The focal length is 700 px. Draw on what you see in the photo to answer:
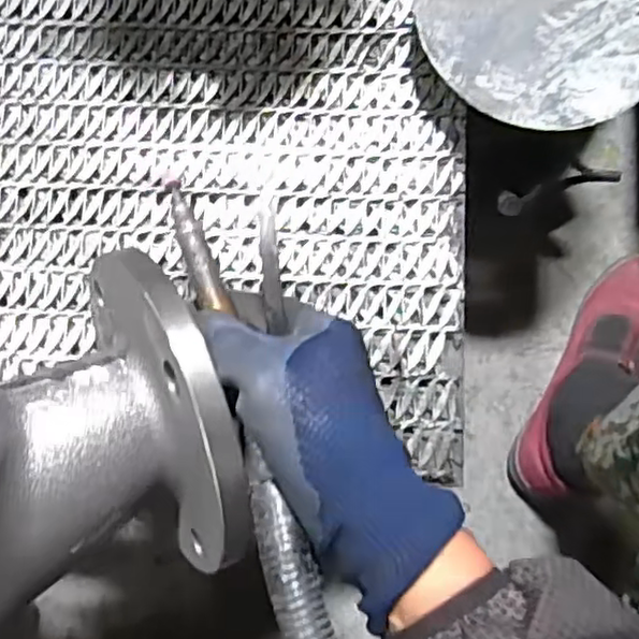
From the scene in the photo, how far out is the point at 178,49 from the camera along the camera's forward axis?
0.496m

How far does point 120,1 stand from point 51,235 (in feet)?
0.576

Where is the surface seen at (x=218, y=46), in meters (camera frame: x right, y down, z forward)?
(-0.072, -0.192, 0.499)

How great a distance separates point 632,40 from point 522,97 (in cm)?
7.8

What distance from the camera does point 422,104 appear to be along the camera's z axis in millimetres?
500

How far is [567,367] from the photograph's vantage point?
63.2cm

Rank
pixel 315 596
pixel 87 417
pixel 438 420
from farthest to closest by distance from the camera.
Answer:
pixel 438 420 > pixel 87 417 > pixel 315 596

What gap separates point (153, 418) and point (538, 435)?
1.332 feet

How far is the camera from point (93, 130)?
19.01 inches

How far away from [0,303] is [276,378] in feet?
0.896

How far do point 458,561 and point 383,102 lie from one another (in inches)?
12.98

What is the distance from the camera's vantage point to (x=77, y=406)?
319 millimetres

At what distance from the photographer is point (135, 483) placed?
332 millimetres

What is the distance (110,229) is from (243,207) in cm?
9.3

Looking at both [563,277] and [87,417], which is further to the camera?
[563,277]

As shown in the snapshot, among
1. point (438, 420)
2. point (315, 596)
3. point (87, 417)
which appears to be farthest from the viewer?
point (438, 420)

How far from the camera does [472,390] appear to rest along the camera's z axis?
0.691 meters

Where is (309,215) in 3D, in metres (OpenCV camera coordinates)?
(-0.008, -0.071, 0.487)

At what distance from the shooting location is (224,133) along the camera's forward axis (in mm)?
489

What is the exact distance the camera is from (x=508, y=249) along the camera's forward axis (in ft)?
2.210

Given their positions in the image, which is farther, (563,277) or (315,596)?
(563,277)

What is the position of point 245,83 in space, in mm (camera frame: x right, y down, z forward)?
(-53, -164, 495)

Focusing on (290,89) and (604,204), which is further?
(604,204)
